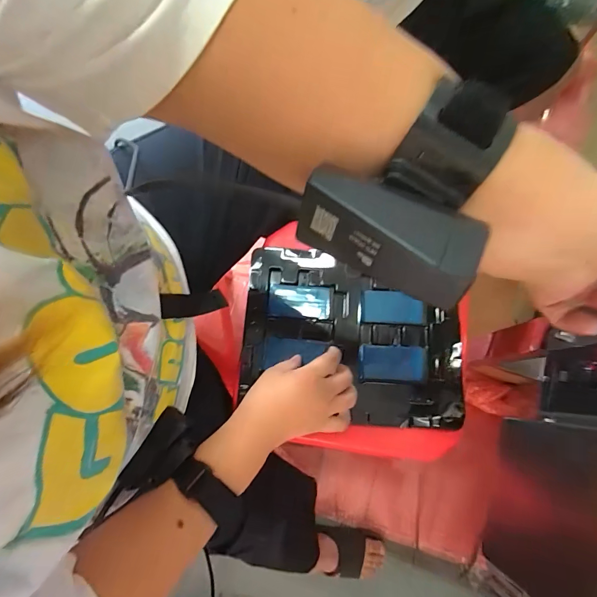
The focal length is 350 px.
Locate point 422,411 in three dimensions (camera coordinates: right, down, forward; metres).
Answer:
(0.153, 0.139, 0.432)

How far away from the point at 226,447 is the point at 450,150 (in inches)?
11.94

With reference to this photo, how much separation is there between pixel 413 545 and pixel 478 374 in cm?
44.2

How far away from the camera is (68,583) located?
22.4 centimetres

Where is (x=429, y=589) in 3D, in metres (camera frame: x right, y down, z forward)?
(0.307, 0.684, 0.821)

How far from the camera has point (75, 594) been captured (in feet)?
0.73

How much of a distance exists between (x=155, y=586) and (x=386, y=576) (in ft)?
2.64

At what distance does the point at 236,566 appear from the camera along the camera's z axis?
882 mm

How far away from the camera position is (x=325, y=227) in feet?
0.45

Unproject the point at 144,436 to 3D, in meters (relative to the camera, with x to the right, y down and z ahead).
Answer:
(-0.134, 0.121, 0.306)

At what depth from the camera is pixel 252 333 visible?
0.46 metres

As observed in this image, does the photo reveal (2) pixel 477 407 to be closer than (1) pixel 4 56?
No

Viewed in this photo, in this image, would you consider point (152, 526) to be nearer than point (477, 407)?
Yes

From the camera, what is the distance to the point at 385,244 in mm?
125

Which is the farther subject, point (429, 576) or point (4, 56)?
point (429, 576)

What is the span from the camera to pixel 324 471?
2.955 ft

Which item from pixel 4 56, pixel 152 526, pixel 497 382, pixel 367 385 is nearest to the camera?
pixel 4 56

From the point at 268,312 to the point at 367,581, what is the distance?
2.595 ft

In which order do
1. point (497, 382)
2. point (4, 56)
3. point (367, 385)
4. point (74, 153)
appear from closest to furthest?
point (4, 56) < point (74, 153) < point (367, 385) < point (497, 382)

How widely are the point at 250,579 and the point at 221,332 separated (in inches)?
24.37

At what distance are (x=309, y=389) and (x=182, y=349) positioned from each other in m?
0.13

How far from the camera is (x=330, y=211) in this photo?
0.13 metres

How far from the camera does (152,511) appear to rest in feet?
0.96
